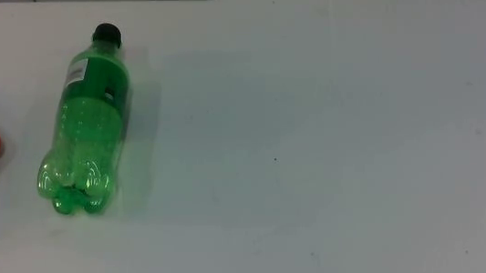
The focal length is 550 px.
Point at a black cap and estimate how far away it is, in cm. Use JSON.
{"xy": [105, 33], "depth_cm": 59.9}
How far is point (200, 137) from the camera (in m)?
0.55
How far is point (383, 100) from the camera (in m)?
0.58
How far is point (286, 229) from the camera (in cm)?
47.6
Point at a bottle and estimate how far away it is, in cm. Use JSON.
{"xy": [77, 175], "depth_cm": 46.7}
